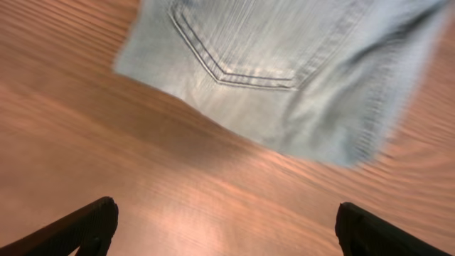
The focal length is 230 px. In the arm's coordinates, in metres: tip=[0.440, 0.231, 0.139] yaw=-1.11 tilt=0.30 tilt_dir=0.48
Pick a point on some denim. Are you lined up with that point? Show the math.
Denim: at (299, 70)
Going straight down, the gripper lands at: (228, 140)
Error right in the image: about 0.054 m
Error up in the image: about 0.065 m
Image right, in the arm's axes = (cos(yaw), sin(yaw)) = (cos(-1.11), sin(-1.11)) = (0.445, -0.896)
Image up, in the arm's axes = (-sin(yaw), cos(yaw)) = (0.896, 0.445)
Move = error right * image right + error up * image up = 0.054 * (0.445, -0.896) + 0.065 * (0.896, 0.445) = (0.082, -0.019) m
Goal = tip + move = (0.440, 0.231) + (0.082, -0.019) = (0.522, 0.212) m
Distance to move = sqrt(0.082^2 + (-0.019)^2) = 0.084 m
Lined up (within 0.02 m)? 0.084 >= 0.02, so no
